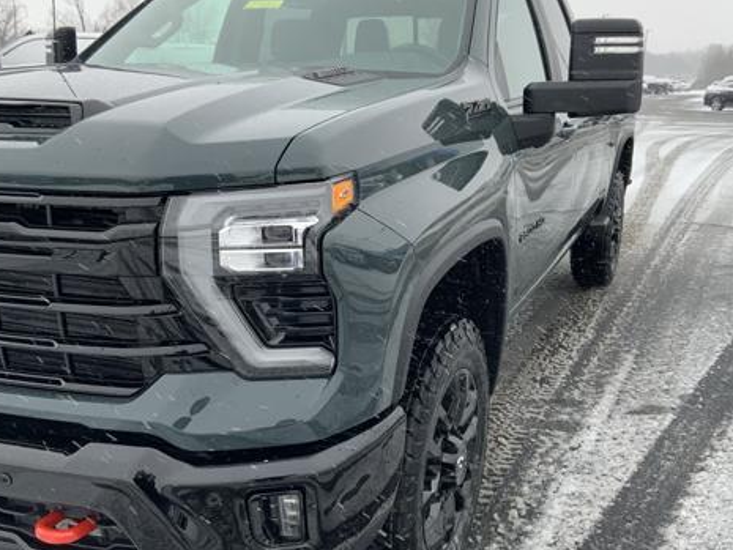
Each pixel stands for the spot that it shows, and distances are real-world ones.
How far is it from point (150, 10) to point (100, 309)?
2319mm

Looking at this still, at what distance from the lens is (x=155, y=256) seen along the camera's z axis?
1.75 metres

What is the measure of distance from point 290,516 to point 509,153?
60.3 inches

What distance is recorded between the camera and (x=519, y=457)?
3315 millimetres

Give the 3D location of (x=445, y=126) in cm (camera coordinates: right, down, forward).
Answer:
(22, -42, 240)

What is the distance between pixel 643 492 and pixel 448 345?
1231 mm

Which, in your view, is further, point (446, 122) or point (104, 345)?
point (446, 122)

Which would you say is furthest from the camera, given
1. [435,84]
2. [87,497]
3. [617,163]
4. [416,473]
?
[617,163]

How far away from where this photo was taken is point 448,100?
2501mm

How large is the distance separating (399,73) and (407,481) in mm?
1405

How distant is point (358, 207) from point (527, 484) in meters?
1.64

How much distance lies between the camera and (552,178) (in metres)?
3.53

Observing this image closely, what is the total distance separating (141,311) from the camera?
177cm

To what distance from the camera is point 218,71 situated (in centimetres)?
277

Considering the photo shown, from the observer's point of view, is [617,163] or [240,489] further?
[617,163]

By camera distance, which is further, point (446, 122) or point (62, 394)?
point (446, 122)

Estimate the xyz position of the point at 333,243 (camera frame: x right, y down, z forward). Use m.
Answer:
(-0.07, -0.07, 1.79)

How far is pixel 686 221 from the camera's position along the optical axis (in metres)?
8.17

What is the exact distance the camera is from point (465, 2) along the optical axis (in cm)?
315

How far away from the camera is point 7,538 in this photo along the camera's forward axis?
1902 mm

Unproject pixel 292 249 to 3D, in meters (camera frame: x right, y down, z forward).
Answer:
(-0.15, -0.05, 1.77)

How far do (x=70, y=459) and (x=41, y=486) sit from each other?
0.09 metres

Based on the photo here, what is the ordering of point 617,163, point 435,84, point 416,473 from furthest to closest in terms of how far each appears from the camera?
1. point 617,163
2. point 435,84
3. point 416,473
